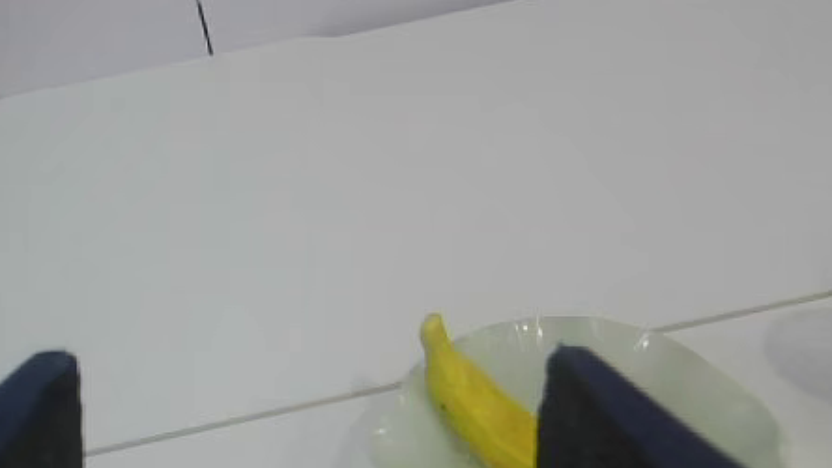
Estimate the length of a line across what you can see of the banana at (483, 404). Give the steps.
Physical size ≈ 3.7 cm
Edges: (456, 431), (500, 389)
Apparent size = sqrt((500 - 456)^2 + (431 - 389)^2) = 61 px
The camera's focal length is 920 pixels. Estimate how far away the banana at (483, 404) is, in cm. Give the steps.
Distance = focal length * physical size / apparent size = 920 * 3.7 / 61 = 55.8 cm
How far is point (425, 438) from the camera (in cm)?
55.5
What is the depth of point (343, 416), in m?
0.626
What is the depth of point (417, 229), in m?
0.788
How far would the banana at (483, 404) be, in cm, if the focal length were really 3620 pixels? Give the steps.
Distance = focal length * physical size / apparent size = 3620 * 3.7 / 61 = 219.6 cm
